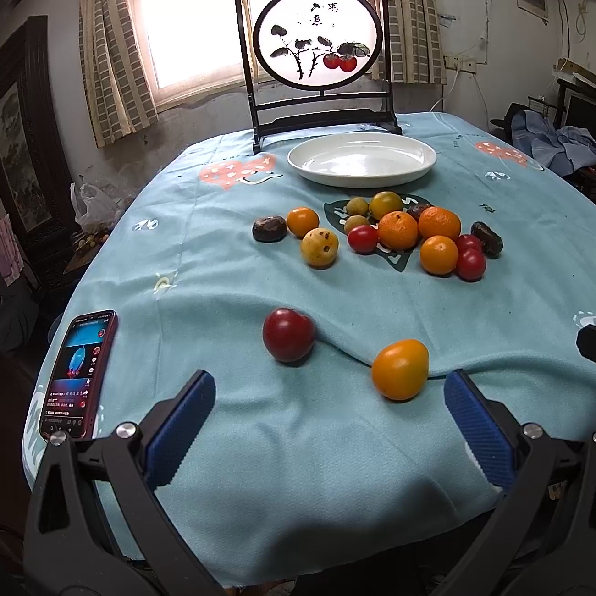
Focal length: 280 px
### Estimate the camera's range to the smooth dark-red plum. I need it in metres. Roughly is fine. Return JSON.
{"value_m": 0.19}

### How wide is the smooth dark-red plum, for grasping purposes? I need it in metres. Roughly is fine. Return JSON.
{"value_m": 0.04}

### Between the glossy orange fruit and the tabletop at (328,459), which is at greater depth? Return JSON.
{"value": "glossy orange fruit"}

### Measure the tabletop to the smooth dark-red plum at (288,334), straight line. I need it in metres. Roughly is fine. Return JSON.
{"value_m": 0.09}

